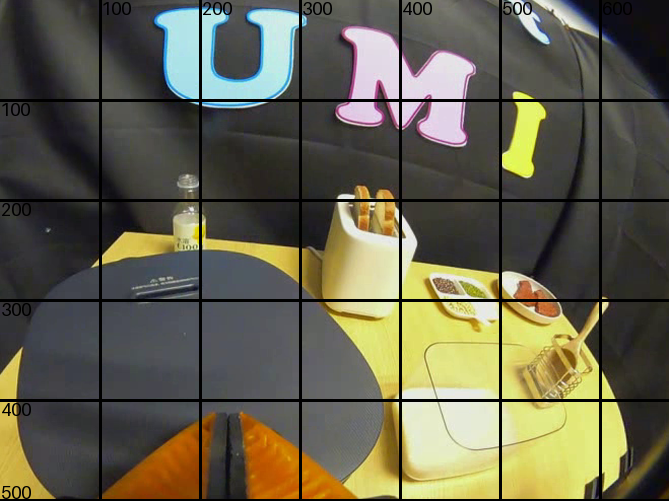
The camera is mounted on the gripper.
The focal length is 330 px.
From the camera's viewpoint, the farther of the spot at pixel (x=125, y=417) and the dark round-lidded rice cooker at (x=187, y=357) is the dark round-lidded rice cooker at (x=187, y=357).
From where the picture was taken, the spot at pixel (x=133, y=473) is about 70 mm away.
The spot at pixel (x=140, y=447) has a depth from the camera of 107 mm.
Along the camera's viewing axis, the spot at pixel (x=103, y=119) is 541 mm out.
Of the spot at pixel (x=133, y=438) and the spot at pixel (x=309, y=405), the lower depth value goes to the spot at pixel (x=133, y=438).
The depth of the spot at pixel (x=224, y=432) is 113 mm.
